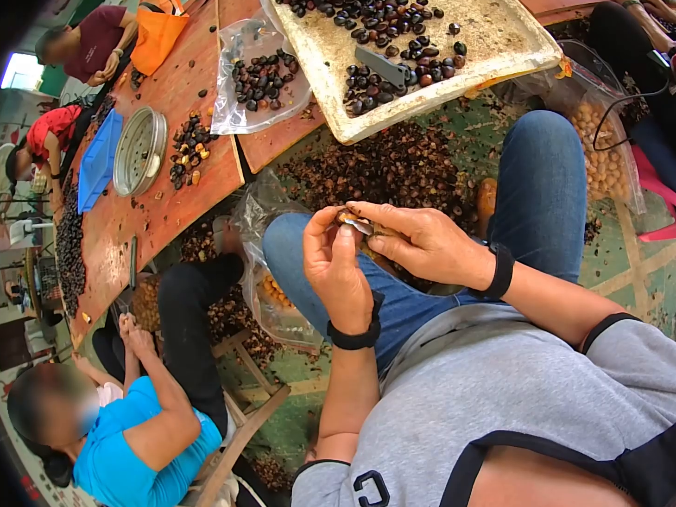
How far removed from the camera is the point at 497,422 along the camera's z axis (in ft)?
0.582

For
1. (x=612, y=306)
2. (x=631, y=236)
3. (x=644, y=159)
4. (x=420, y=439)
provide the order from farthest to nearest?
(x=631, y=236) > (x=644, y=159) > (x=612, y=306) > (x=420, y=439)

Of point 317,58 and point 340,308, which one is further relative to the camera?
point 317,58

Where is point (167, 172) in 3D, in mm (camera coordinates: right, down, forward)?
(-428, -194, 588)

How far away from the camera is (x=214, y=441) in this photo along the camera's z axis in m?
0.605

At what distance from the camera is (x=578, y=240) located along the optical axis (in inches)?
12.02

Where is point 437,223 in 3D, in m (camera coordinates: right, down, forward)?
(0.096, -0.030, 0.267)

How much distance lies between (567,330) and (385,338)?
0.278 m

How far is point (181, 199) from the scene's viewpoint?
0.565m

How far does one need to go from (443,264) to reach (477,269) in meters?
0.039

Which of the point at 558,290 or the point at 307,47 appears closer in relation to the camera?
the point at 558,290

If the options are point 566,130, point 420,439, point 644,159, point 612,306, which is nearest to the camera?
point 420,439

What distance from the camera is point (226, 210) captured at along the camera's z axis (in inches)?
38.38

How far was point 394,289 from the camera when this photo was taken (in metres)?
0.477

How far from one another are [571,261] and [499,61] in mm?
356

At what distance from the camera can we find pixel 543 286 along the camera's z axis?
255mm

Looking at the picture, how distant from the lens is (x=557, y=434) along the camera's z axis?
13.4 cm

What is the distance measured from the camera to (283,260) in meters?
0.466

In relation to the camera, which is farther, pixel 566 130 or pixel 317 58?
pixel 317 58

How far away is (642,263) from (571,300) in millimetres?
795

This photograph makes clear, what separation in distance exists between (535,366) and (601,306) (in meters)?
0.157

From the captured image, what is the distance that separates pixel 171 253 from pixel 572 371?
4.638 ft

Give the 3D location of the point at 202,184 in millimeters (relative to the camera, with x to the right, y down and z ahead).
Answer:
(-289, -142, 537)
